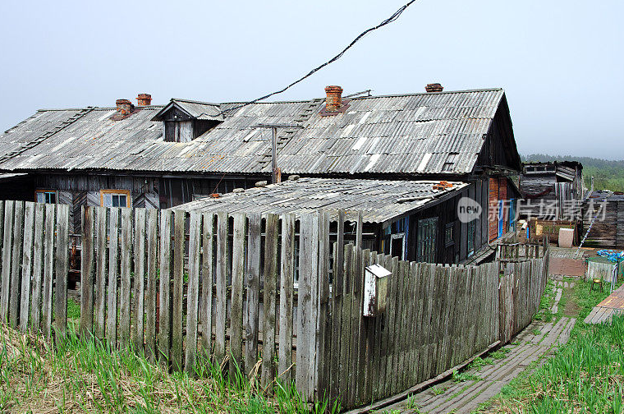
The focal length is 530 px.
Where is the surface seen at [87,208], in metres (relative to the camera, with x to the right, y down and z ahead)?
(-2.23, 0.01, 5.21)

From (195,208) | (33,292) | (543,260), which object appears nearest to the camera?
(33,292)

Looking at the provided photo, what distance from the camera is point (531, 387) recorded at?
492 centimetres

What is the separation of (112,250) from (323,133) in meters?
12.3

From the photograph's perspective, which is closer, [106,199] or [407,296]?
[407,296]

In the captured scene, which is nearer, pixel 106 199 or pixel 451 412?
pixel 451 412

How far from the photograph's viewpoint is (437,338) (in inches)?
263

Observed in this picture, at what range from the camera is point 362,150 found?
1524 cm

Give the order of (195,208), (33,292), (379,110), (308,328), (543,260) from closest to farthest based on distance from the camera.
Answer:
1. (308,328)
2. (33,292)
3. (195,208)
4. (543,260)
5. (379,110)

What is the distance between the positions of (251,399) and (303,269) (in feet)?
3.65

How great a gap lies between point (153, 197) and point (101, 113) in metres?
8.01

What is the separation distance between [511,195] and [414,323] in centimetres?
1804

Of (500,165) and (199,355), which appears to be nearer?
(199,355)

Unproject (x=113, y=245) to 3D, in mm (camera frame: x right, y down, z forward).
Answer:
(-1929, 371, 5109)

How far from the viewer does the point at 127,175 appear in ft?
56.7

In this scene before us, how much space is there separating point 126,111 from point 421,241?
1497cm

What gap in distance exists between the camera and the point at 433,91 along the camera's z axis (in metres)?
18.5

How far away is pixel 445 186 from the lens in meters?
11.2

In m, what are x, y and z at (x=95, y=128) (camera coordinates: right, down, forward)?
(-8.65, -3.14, 21.02)

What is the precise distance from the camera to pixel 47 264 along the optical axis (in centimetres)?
557

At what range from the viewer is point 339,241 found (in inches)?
186

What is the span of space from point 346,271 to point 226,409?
5.01ft

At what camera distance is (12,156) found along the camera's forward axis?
19.6 meters
